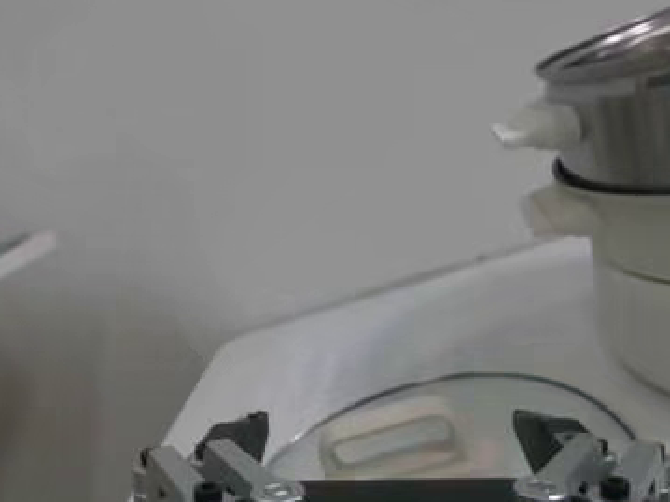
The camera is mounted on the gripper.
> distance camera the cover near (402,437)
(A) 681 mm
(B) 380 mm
B
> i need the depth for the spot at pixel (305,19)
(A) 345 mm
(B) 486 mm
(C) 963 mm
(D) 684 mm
D
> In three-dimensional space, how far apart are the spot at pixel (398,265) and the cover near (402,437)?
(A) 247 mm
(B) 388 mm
B
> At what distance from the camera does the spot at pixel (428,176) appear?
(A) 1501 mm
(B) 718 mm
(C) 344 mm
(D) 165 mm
B
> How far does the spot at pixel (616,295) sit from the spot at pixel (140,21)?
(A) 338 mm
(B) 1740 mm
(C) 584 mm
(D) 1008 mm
C
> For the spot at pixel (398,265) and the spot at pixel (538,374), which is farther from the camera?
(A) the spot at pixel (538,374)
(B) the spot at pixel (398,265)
B
